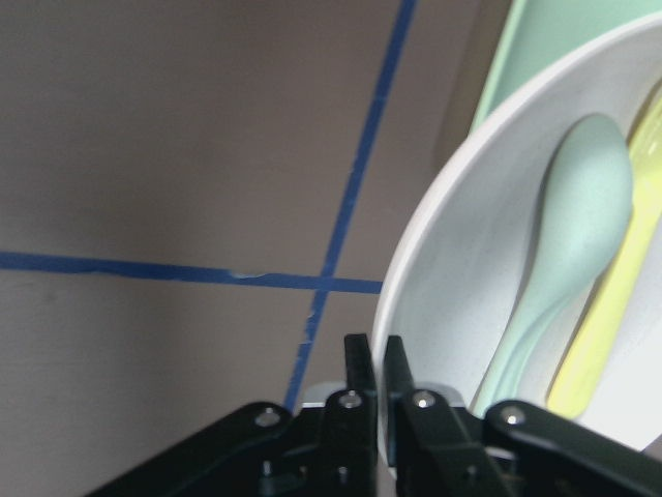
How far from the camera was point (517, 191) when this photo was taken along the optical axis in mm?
166

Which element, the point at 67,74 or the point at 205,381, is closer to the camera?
the point at 67,74

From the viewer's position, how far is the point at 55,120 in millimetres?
231

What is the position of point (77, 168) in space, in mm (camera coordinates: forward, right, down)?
(242, -132, -40)

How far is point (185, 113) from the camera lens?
0.823ft

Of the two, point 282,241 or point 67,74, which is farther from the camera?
point 282,241

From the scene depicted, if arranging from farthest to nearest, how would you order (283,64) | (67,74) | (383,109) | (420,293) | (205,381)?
(205,381) > (383,109) > (283,64) > (67,74) > (420,293)

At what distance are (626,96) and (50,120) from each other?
0.804 feet

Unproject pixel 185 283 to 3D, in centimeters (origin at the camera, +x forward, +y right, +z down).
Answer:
(28.7, -9.1, 2.1)

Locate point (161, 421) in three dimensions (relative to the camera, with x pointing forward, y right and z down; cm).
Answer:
(31.8, -11.7, 11.5)

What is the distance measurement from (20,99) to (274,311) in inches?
7.05

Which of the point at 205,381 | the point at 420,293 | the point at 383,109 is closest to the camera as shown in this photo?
the point at 420,293

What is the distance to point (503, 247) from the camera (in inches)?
6.89

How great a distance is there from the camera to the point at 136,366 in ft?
0.969

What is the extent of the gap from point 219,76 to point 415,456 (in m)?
0.214

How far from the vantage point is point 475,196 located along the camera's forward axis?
0.156 meters

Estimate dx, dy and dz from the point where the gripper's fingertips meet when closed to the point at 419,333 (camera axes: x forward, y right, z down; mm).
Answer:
(12, 17, -8)

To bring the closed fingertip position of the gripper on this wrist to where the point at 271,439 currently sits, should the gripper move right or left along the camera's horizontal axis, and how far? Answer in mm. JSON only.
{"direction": "left", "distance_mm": 26}

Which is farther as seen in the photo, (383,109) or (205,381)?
(205,381)

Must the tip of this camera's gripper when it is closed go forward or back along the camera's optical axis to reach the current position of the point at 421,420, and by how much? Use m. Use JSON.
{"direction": "back", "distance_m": 0.054}

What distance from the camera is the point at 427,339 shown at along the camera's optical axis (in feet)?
0.573

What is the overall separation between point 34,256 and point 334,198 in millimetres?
167

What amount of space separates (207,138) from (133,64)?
0.160 feet

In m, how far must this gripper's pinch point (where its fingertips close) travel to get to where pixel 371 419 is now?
0.053

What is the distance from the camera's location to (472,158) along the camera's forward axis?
13.9 centimetres

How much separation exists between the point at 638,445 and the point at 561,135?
0.513 feet

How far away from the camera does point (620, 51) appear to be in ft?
0.489
